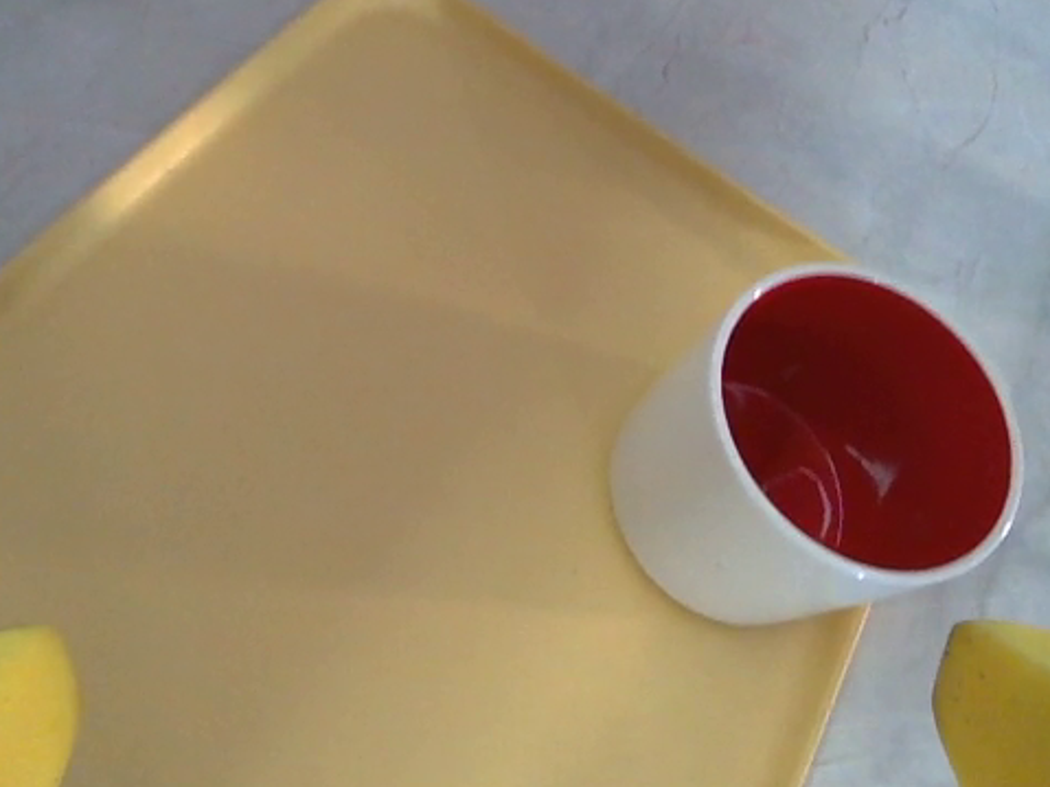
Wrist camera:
To shove the cup toward the middle of the image, which side of it do you press on, left or right?
right

Relative to the yellow tray at pixel <270, 430>, is the camera's pointing error a leftward one?
no

Would a small pan to the right move the cup closer to the edge of the picture?
no

Which side of the image has the yellow tray at pixel <270, 430> in it, right or left?
left

